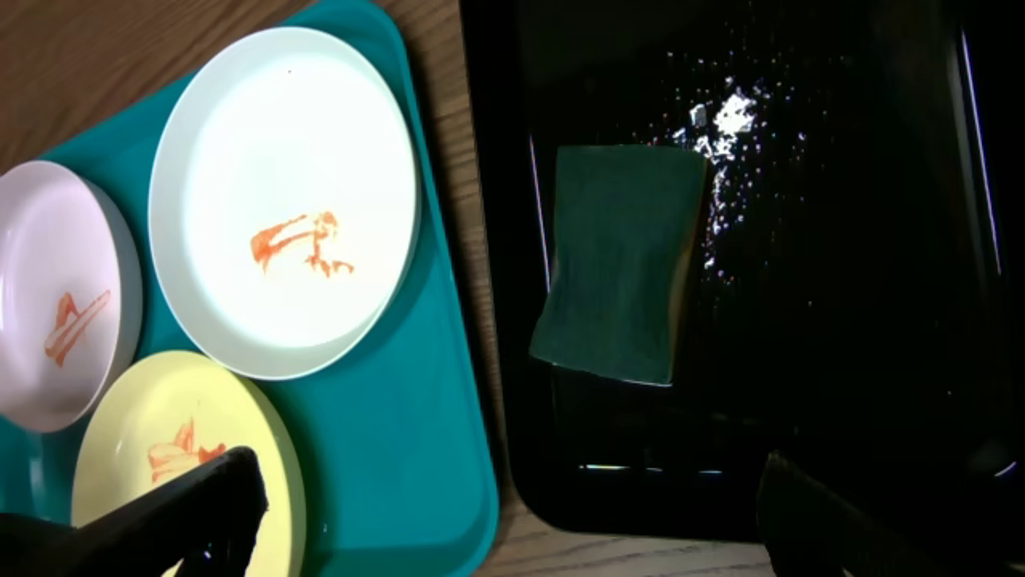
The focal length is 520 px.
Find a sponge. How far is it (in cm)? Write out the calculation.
Pixel: (617, 263)
Edge pixels: (602, 377), (634, 145)
Size in pixels = sqrt((634 - 602)**2 + (377 - 145)**2) = 234 px
Real size ~ 9.0 cm
Distance from the camera = focal length * real size / size in pixels = 520 * 9.0 / 234 = 20.0 cm
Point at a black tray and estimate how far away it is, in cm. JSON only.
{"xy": [832, 241], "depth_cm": 19.7}
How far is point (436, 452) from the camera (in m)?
0.26
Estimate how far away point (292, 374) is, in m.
0.28
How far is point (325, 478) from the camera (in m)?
0.29
